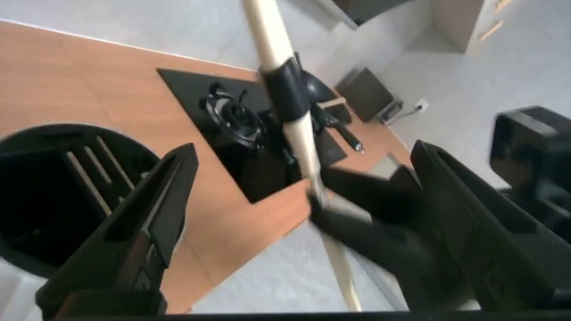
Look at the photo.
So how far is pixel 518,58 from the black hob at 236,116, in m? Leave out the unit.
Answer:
1.635
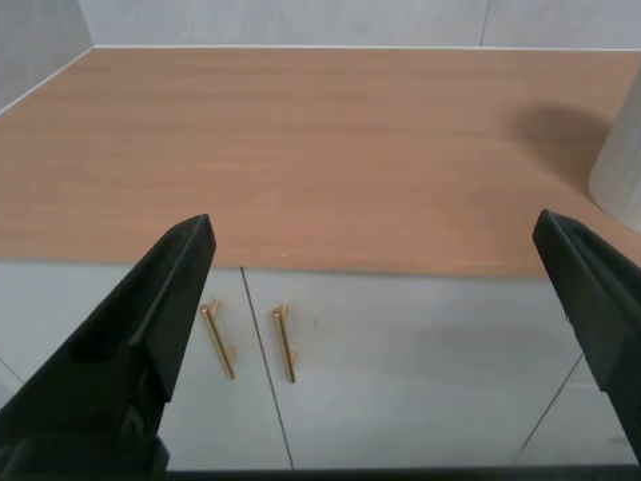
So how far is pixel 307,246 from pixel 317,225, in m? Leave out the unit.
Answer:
0.033
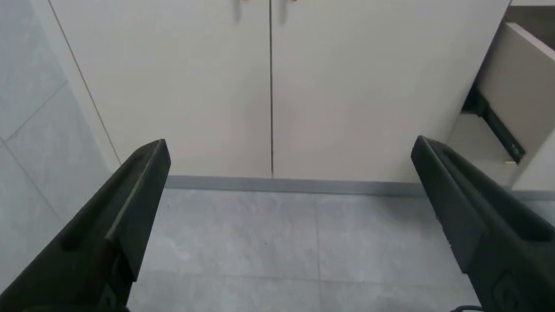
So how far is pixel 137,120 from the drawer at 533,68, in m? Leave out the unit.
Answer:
0.782
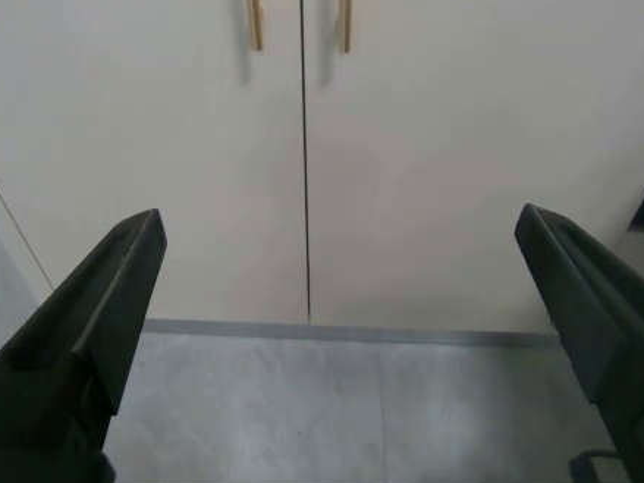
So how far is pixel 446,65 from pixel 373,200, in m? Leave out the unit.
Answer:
0.183
